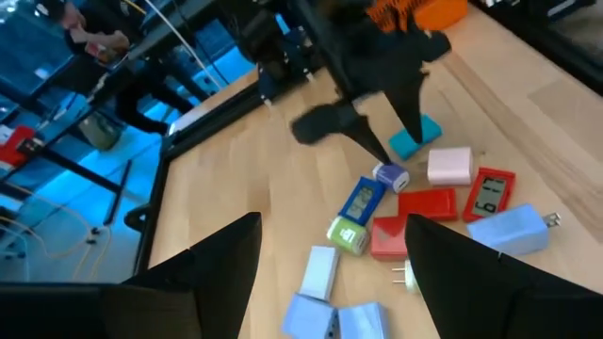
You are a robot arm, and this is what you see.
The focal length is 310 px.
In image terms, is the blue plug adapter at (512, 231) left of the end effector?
no

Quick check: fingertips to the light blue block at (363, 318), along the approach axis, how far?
The forward offset of the light blue block at (363, 318) from the gripper's fingertips along the approach axis is 14.1 centimeters.

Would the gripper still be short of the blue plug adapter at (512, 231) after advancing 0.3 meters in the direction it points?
no

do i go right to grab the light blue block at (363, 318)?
yes

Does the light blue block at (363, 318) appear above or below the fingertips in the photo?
In the photo, the light blue block at (363, 318) is below the fingertips.

